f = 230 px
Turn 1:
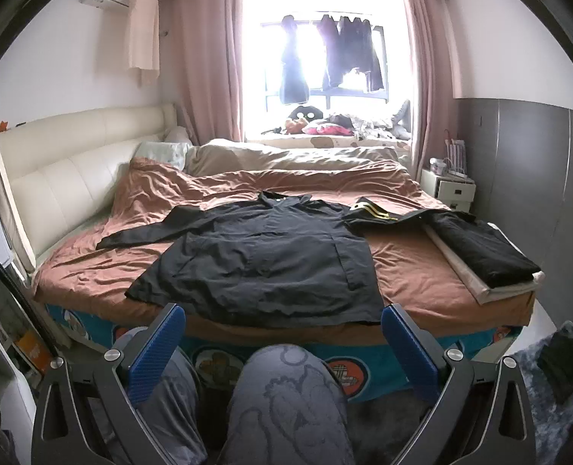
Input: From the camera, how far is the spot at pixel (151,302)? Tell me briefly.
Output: About 430 mm.
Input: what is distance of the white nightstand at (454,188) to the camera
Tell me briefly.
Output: Depth: 1472 mm.
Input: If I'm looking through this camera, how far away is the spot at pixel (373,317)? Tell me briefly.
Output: Looks like 385 mm.
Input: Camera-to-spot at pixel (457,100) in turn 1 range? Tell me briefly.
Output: Maybe 1455 mm.
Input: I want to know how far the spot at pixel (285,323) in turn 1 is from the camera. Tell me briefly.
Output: Roughly 395 mm from the viewpoint.
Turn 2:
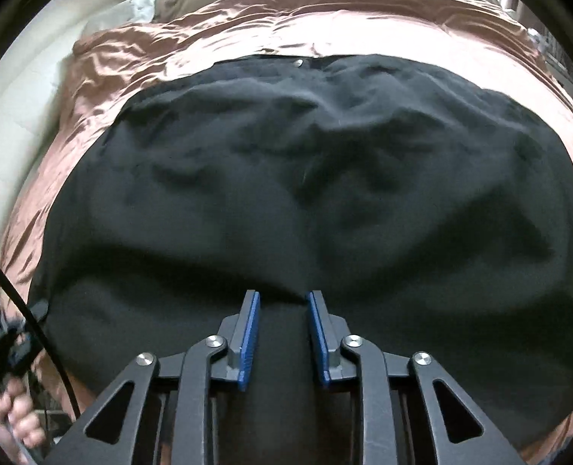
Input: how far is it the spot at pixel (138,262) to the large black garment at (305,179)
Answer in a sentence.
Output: It comes to 112 mm.
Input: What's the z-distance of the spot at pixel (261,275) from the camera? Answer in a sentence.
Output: The spot at pixel (261,275) sits about 115 mm away.
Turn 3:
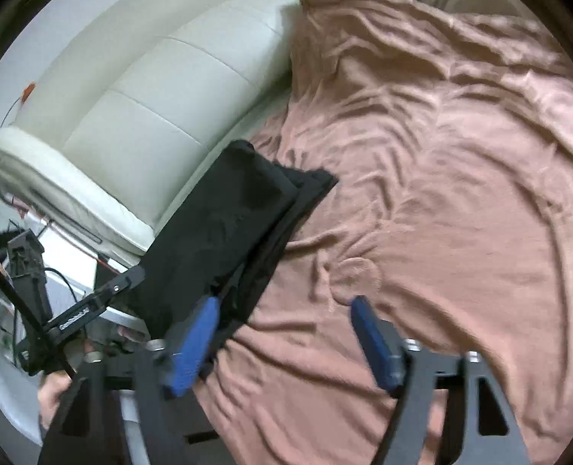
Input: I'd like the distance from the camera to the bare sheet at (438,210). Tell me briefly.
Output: Depth: 208 mm.
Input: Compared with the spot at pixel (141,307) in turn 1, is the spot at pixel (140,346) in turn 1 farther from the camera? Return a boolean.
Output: False
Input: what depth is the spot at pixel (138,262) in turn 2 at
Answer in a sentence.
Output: I'd estimate 122 mm.
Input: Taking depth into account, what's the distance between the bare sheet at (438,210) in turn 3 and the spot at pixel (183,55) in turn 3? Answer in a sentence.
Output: They're about 681 mm apart.
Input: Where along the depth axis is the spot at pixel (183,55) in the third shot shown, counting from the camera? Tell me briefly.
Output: About 458 mm from the camera.
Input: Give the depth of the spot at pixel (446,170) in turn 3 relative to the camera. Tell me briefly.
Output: 217 mm, roughly.
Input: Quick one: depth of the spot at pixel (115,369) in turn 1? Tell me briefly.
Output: Around 69 mm.
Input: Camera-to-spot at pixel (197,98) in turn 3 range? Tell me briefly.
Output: Roughly 503 mm.
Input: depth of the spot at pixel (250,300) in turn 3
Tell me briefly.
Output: Estimated at 270 mm.
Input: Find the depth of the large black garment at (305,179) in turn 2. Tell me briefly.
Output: Around 133 mm.
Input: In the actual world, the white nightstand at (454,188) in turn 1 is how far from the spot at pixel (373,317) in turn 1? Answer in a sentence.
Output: It's about 1661 mm.
